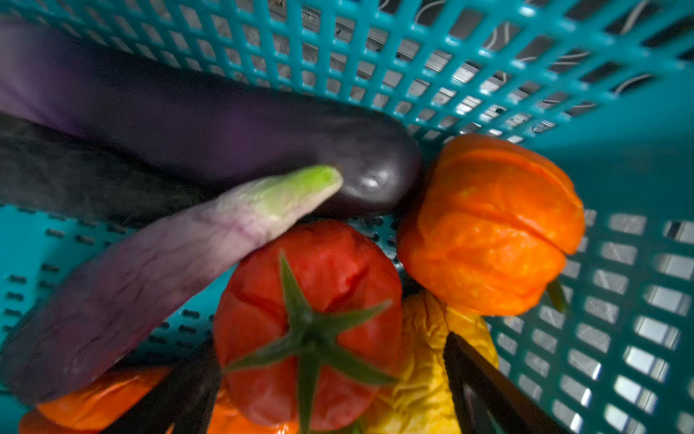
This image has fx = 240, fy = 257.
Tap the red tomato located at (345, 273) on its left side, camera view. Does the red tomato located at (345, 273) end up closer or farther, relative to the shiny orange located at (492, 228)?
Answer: closer
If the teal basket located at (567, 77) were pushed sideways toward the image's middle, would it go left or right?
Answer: left
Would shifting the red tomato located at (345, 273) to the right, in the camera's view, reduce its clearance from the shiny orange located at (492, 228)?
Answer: yes
